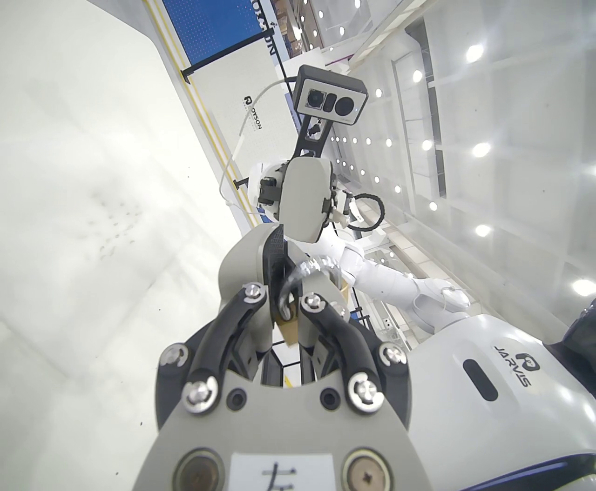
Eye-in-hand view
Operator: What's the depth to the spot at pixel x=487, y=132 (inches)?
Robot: 261.0 in
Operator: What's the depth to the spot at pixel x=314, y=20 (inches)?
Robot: 353.8 in
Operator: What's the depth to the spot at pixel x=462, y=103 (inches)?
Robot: 277.4 in
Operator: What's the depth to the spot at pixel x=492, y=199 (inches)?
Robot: 266.5 in
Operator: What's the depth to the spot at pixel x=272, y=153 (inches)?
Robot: 124.0 in
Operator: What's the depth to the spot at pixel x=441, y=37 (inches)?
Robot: 267.6 in
